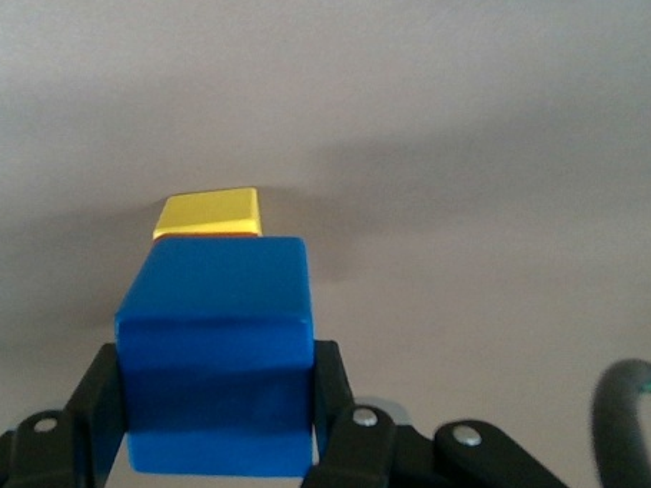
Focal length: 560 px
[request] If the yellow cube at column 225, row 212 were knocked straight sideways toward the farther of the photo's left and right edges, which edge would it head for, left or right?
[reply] Right
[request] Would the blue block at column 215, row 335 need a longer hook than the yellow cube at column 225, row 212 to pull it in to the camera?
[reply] No
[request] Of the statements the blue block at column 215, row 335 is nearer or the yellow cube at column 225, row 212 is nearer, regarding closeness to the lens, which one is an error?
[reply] The yellow cube is nearer
